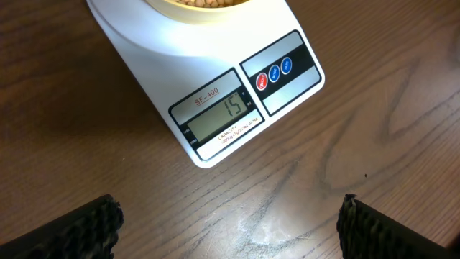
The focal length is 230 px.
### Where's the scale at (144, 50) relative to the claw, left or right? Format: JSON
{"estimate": "left"}

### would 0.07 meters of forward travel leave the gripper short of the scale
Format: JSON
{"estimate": true}

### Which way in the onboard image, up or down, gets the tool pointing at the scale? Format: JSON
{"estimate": "up"}

